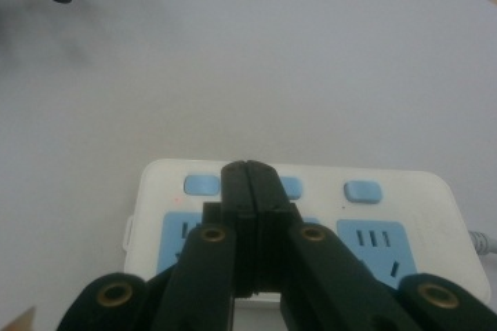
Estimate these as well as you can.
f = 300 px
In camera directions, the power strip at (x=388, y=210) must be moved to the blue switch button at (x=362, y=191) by 1.2 centimeters to the left, 1.0 centimeters up and 0.2 centimeters forward.
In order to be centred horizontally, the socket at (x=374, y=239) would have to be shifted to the left.
